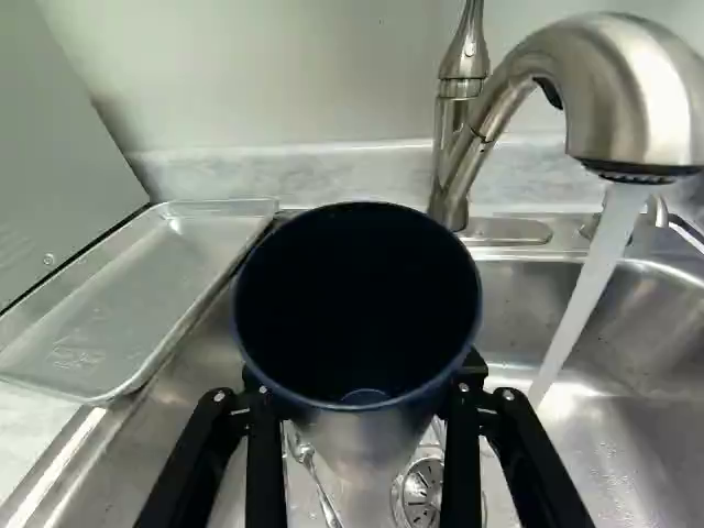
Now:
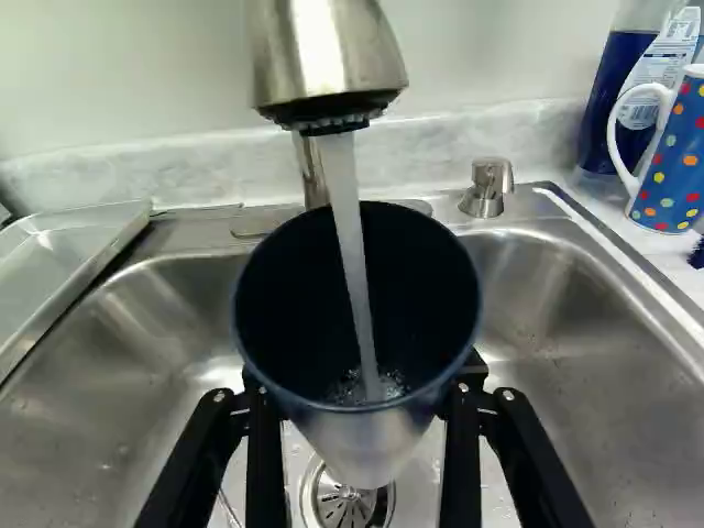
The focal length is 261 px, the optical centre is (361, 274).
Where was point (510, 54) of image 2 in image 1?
hidden
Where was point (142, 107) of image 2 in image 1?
[281, 116]
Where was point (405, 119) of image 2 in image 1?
[527, 140]
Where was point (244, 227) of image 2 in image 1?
hidden
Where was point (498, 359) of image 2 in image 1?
[599, 393]
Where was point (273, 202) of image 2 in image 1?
hidden
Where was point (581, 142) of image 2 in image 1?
out of view
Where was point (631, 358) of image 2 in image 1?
out of view
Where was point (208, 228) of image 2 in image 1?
hidden
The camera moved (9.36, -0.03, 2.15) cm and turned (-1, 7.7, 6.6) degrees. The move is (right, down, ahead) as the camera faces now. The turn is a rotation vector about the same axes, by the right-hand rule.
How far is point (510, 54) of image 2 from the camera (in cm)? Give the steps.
Match in image 1: hidden, so can't triangulate
Depth ≈ 30.5 cm
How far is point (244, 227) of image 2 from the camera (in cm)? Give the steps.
Match in image 1: hidden, so can't triangulate
Depth ≈ 33.4 cm
